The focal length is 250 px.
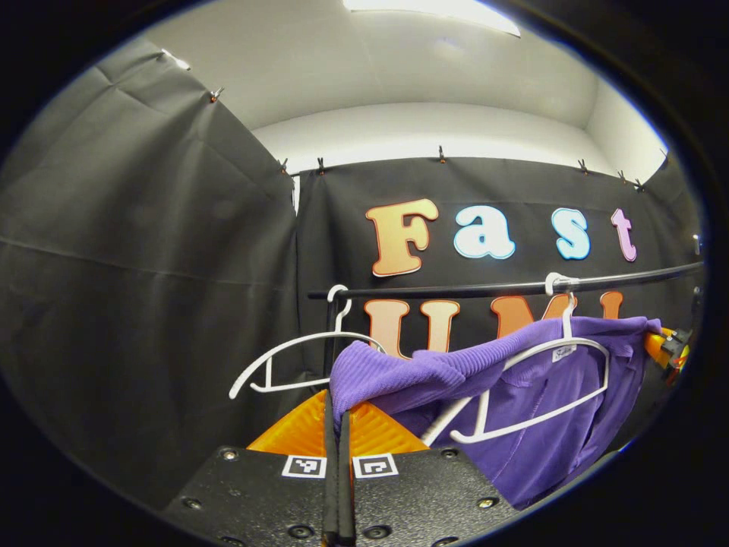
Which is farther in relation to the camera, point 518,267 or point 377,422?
point 518,267

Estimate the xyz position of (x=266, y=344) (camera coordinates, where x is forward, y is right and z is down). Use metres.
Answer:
(0.667, -0.293, 0.247)

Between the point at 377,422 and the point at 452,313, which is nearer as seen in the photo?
the point at 377,422

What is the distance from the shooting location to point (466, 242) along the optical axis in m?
0.79

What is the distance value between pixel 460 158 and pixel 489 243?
0.47 meters

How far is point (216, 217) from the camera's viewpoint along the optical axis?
506 millimetres

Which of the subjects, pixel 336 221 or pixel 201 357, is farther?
pixel 336 221

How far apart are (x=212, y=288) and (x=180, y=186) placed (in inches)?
10.98

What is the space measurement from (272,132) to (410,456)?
3016 mm

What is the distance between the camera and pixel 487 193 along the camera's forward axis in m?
0.82

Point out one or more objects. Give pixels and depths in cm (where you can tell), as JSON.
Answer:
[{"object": "white hanger", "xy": [559, 380]}, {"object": "garment", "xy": [538, 431]}, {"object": "black rail", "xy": [459, 290], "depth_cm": 30.0}, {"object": "empty hanger", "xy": [301, 357]}]

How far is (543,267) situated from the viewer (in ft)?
2.27

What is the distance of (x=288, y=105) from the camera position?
192.9 centimetres

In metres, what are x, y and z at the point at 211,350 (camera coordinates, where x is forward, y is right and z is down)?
(0.447, -0.344, 0.201)

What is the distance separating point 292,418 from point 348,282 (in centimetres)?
78.2

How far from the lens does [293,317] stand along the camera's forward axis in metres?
0.85

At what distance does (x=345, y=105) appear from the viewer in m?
2.08

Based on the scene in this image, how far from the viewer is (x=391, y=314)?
2.636 ft
